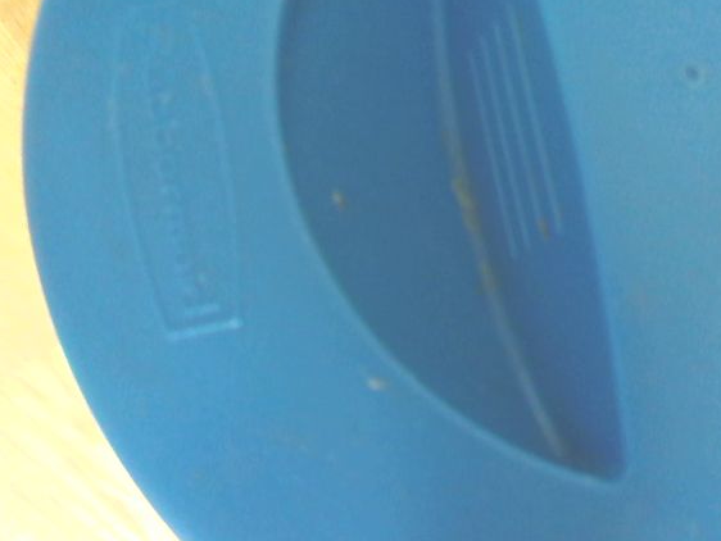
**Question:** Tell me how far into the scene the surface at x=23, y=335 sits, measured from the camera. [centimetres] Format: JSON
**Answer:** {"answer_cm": 33.4}

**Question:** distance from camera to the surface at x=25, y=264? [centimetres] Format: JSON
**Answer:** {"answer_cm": 31.9}

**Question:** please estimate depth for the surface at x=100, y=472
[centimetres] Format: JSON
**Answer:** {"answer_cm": 38.3}

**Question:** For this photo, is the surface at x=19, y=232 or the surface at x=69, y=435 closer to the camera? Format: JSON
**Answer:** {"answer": "surface at x=19, y=232"}

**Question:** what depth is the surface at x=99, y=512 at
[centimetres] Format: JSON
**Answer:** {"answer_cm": 39.6}

